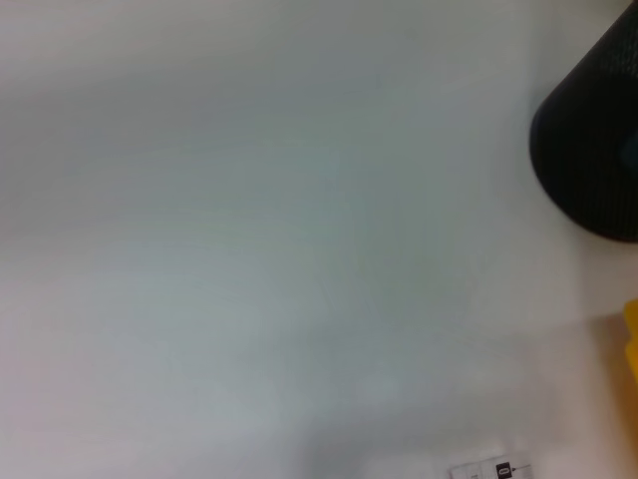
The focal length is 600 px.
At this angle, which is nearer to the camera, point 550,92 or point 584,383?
point 584,383

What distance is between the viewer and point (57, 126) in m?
0.241

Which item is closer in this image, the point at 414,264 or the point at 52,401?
the point at 52,401

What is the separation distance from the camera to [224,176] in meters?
0.244

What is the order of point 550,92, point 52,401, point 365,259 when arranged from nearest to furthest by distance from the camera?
point 52,401
point 365,259
point 550,92

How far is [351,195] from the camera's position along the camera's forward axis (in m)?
0.248

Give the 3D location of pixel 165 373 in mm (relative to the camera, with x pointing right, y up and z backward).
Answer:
(-57, -47, -216)

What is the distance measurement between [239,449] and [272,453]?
12 millimetres

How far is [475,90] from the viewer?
27.3 cm

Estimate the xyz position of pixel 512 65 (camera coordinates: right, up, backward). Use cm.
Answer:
(8.6, 8.1, -28.0)

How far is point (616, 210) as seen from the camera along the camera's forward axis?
0.235 meters

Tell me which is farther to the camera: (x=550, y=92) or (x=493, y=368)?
(x=550, y=92)

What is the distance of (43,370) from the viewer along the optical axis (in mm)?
211

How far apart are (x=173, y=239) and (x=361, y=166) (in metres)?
0.082

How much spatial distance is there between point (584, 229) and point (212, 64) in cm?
17.2

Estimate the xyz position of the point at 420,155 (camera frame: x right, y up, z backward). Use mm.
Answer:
(40, 37, -258)

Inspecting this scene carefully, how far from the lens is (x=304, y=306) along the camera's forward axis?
0.230m

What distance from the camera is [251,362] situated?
221 millimetres

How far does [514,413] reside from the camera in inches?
8.97

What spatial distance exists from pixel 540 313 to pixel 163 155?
163mm

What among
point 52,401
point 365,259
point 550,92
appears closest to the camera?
point 52,401

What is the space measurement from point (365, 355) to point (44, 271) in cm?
12.2

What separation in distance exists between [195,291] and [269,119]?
3.14 inches
